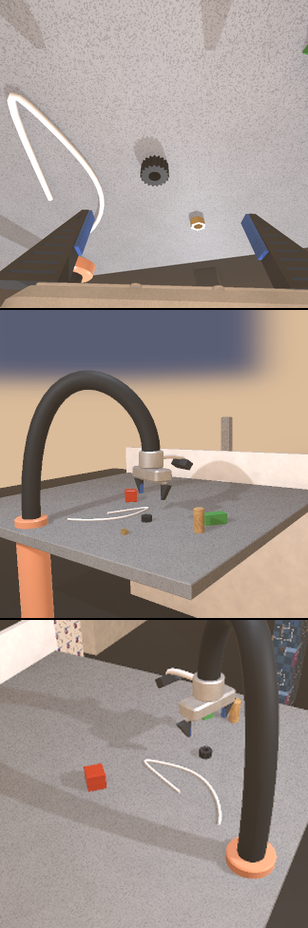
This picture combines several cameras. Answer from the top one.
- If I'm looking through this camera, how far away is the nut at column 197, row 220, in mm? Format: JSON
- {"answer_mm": 230}
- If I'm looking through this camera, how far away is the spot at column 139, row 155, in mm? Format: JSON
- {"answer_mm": 175}
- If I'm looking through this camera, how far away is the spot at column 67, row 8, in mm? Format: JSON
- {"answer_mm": 107}
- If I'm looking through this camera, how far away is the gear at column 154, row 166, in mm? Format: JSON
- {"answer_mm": 161}
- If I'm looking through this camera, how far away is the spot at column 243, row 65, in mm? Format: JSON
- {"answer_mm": 124}
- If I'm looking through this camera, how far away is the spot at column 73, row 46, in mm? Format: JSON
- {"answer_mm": 119}
